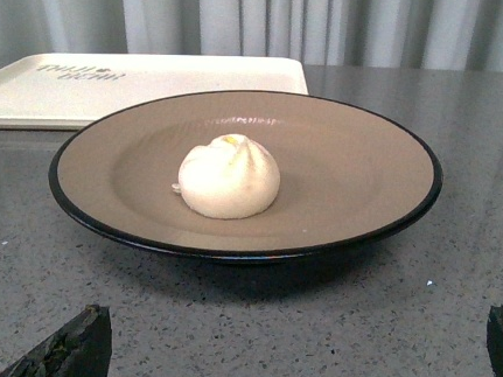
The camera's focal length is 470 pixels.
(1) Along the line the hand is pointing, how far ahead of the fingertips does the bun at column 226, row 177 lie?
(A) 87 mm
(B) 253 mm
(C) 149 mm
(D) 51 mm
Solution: (C) 149 mm
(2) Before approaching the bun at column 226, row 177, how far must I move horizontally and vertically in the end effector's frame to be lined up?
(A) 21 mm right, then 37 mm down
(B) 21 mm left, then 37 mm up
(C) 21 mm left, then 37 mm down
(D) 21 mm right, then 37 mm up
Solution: (C) 21 mm left, then 37 mm down
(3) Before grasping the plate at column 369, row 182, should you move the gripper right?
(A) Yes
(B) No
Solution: (A) Yes
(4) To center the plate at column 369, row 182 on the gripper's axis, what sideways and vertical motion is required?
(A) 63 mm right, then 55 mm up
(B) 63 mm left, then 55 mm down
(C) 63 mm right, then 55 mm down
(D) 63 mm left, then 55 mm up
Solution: (C) 63 mm right, then 55 mm down
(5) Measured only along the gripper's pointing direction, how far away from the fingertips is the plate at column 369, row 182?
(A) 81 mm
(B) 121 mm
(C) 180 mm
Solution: (C) 180 mm
